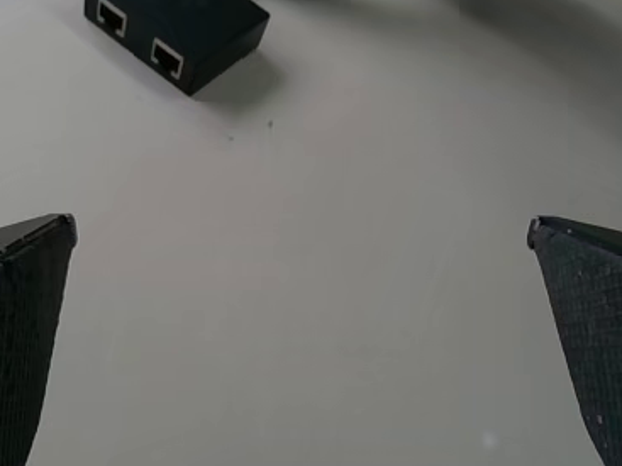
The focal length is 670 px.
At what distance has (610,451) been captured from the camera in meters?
0.085

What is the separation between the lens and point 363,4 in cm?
29.8

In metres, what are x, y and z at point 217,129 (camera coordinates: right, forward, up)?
(-0.033, 0.236, 0.037)

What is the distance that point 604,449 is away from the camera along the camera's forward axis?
87mm

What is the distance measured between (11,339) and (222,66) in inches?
7.52

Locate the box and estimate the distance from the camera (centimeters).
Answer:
[177, 17], 23.4 centimeters

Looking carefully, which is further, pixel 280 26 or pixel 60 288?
pixel 280 26

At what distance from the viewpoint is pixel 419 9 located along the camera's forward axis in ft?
1.021

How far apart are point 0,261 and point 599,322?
73mm

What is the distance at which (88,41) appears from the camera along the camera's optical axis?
0.239m

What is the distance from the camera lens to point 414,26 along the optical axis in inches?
11.91

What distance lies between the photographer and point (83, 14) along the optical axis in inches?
9.57

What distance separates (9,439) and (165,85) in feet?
0.607

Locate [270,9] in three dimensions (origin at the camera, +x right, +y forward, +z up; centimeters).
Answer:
(-1.7, 27.7, 9.5)

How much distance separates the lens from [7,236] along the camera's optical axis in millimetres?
83

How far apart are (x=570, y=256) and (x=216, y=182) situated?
0.147 m
